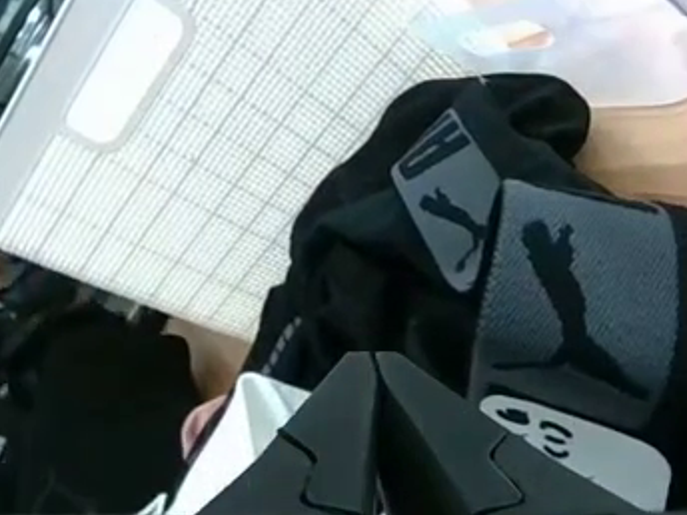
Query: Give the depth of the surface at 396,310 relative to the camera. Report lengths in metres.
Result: Looks like 0.217 metres.
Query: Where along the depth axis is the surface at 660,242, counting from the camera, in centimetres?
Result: Approximately 11.1 centimetres.
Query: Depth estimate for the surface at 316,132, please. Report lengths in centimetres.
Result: Roughly 37.3 centimetres.
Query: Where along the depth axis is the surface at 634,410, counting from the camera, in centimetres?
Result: Roughly 10.5 centimetres.
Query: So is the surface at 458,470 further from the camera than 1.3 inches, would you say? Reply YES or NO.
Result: YES
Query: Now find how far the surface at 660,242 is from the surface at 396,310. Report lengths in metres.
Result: Straight line: 0.113 metres.
